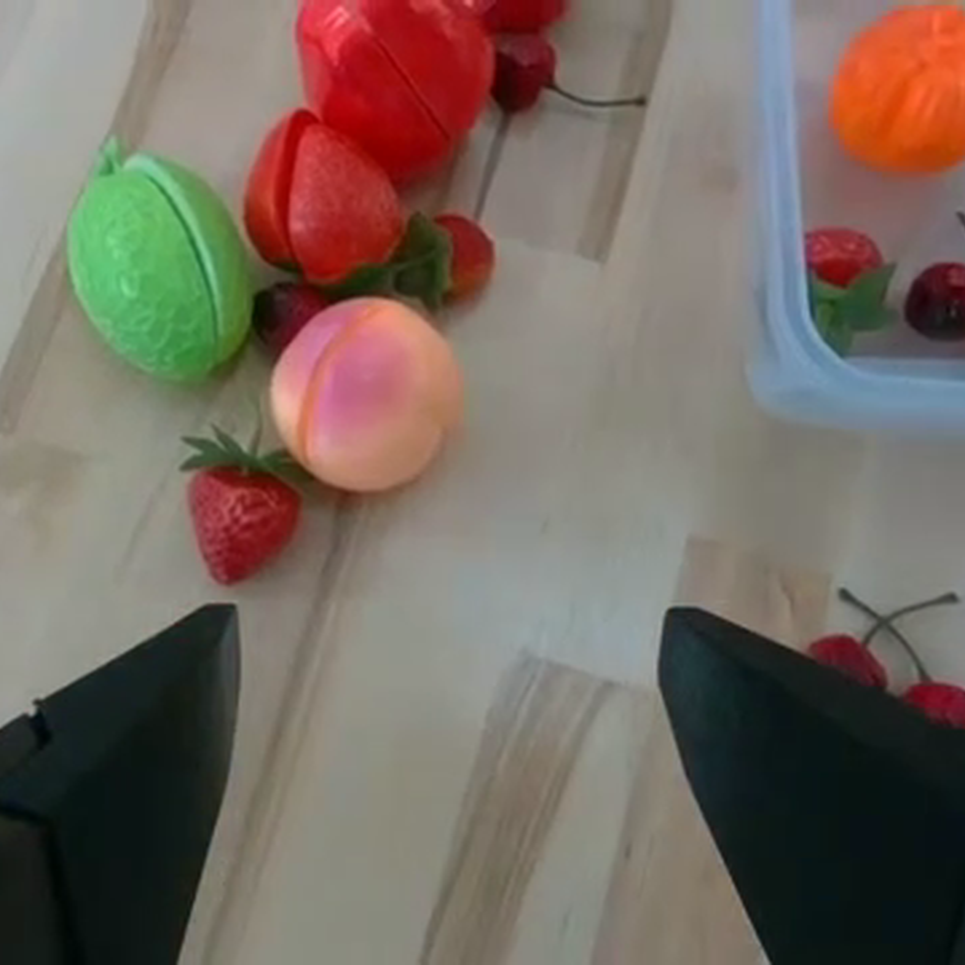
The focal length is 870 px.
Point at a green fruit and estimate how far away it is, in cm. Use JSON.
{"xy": [162, 280], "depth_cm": 23.8}
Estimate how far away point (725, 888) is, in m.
0.236
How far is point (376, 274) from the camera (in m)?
0.259
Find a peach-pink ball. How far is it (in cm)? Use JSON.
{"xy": [363, 376], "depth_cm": 23.0}
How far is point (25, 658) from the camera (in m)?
0.255
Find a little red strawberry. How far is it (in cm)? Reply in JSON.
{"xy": [470, 242], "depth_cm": 26.8}
